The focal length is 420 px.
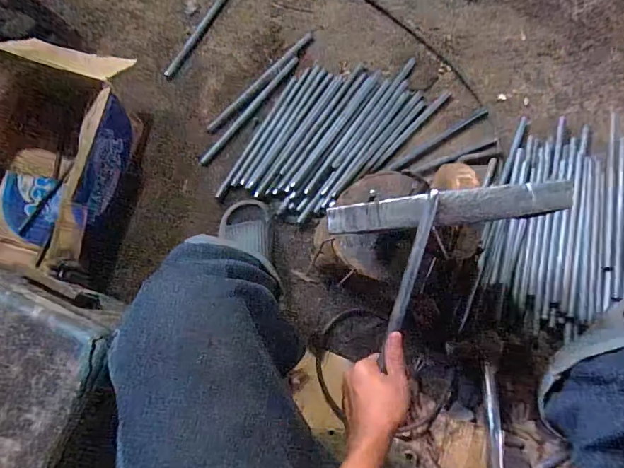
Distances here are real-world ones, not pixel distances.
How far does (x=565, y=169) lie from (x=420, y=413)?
0.57 m

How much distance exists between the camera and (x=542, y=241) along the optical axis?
824 mm

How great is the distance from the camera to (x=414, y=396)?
31.01 inches

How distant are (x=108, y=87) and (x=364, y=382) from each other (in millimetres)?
658

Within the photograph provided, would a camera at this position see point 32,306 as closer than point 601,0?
Yes

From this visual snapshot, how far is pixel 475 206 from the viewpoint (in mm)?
522

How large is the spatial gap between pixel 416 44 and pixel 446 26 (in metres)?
0.09

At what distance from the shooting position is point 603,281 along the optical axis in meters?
0.78

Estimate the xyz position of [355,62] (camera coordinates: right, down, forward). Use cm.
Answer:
(10.1, -39.7, 96.4)

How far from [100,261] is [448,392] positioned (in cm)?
68.5

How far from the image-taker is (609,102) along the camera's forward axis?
3.161 ft

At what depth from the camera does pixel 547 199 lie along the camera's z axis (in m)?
0.51

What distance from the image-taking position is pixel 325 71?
0.96 metres

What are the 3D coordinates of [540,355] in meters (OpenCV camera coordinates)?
(0.433, 0.231, 0.788)

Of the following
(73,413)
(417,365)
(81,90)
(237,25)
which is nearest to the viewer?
(73,413)

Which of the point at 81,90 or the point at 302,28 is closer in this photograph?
the point at 81,90

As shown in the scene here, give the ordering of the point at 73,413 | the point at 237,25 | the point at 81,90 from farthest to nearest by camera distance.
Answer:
the point at 237,25 → the point at 81,90 → the point at 73,413

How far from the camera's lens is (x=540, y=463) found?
73.8 centimetres

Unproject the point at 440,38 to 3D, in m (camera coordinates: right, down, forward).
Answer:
(0.304, -0.464, 0.987)

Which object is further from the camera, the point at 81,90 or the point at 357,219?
the point at 81,90

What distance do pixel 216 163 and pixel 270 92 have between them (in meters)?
0.21

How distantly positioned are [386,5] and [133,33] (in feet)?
1.99

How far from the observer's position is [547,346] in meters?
0.79
